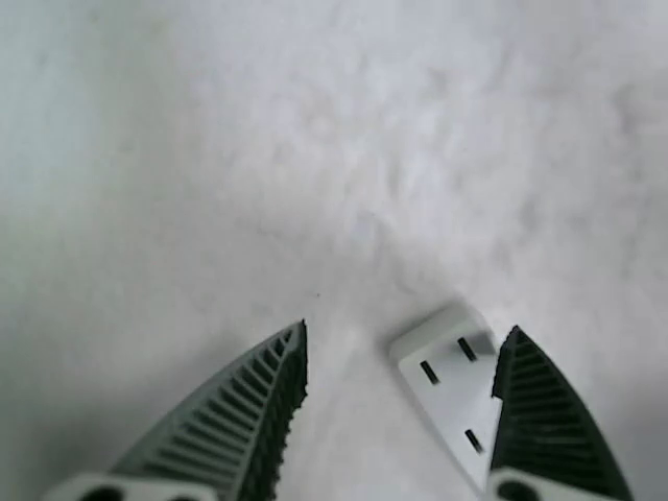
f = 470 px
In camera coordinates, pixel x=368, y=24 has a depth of 15.8 cm.
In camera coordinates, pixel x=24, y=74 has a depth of 17.3 cm.
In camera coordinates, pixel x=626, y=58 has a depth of 14.8 cm.
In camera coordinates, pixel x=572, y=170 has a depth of 14.8 cm.
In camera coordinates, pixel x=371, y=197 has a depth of 15.6 cm.
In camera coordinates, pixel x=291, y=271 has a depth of 15.8 cm.
